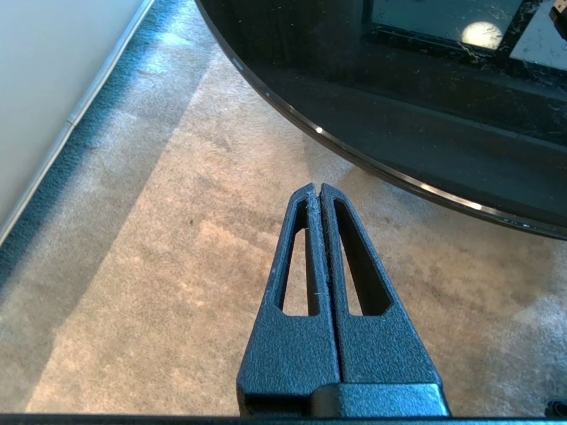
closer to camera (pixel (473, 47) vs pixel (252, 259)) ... pixel (473, 47)
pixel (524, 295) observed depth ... 66cm
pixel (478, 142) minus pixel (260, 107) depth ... -55cm
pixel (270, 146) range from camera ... 80cm
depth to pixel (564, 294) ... 65cm
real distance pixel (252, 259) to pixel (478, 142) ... 51cm
